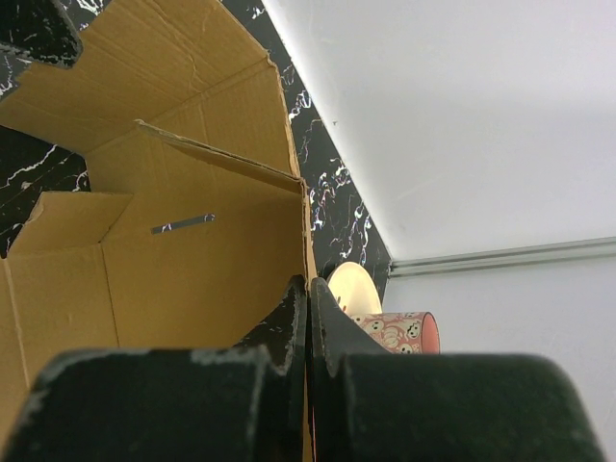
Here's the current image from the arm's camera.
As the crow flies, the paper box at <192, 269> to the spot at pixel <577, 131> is 58.6 centimetres.
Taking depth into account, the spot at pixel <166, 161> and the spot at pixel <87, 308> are 11.7 centimetres apart.
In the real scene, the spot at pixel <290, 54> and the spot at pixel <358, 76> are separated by 10.9 centimetres, point to point.
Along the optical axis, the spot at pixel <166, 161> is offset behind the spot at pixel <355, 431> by 19.2 centimetres.
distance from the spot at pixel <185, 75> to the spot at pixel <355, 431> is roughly 19.2 centimetres
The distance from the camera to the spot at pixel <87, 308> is 25.1 centimetres.
